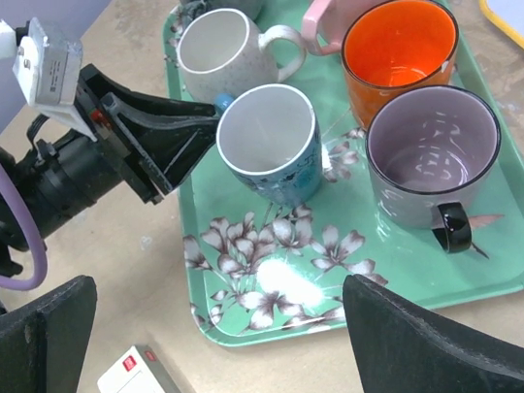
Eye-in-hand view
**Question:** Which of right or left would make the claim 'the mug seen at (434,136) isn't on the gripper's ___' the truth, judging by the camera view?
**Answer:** left

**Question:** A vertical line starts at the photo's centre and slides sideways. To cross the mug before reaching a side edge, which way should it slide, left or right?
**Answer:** right

